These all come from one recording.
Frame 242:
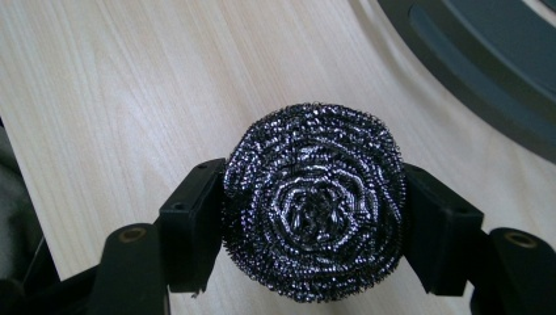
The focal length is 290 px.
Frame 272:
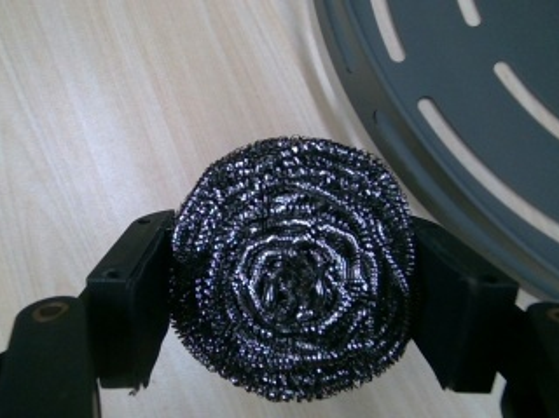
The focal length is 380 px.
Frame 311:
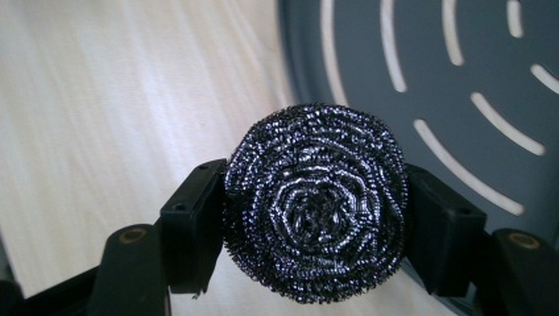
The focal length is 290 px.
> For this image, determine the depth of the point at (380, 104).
19.2 cm
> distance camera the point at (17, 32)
21.8 cm
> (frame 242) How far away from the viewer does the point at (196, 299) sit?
15.7 cm
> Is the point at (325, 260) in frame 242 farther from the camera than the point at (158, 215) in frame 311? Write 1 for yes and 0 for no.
0
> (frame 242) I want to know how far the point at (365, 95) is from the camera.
16.3 cm
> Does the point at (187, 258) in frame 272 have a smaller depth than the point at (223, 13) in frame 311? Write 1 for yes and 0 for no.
1
